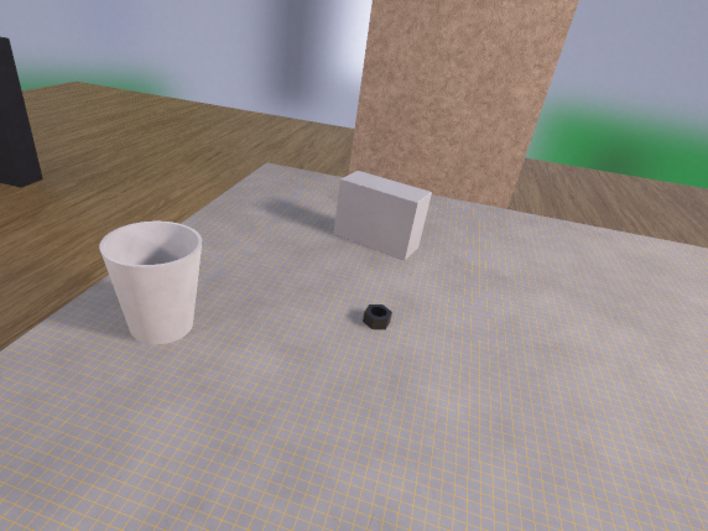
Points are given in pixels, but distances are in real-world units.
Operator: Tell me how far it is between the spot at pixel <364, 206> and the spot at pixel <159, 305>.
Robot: 308 mm
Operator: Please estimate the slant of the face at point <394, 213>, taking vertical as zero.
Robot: 0°
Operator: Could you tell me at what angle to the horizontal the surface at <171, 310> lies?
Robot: 82°
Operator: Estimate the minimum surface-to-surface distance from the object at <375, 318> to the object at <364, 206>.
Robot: 131 mm
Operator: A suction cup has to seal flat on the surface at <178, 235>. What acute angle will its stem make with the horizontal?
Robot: 8°
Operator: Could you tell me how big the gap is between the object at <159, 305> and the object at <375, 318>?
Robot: 168 mm
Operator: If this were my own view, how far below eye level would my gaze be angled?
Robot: 30°
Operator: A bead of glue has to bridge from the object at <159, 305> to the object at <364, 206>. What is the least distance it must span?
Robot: 244 mm
